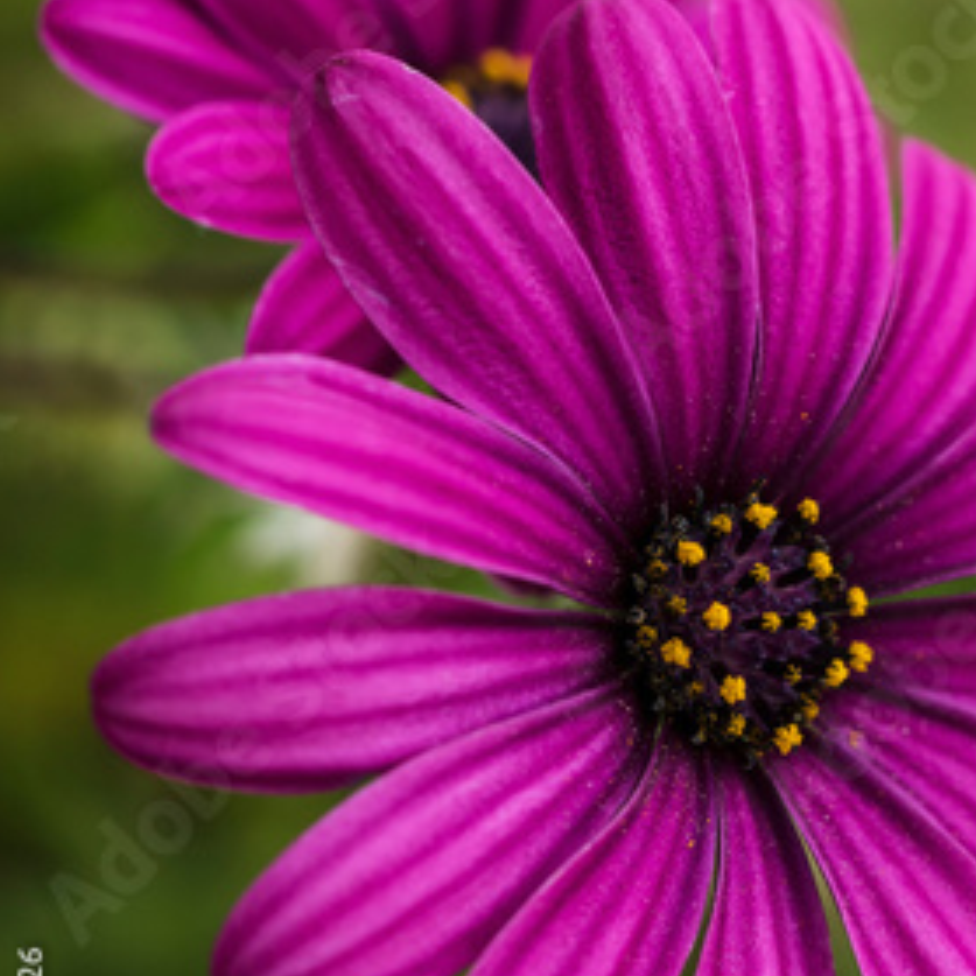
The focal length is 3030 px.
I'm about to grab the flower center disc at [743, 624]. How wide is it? 1.2 cm
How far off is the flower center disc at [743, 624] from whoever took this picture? 14.6 cm
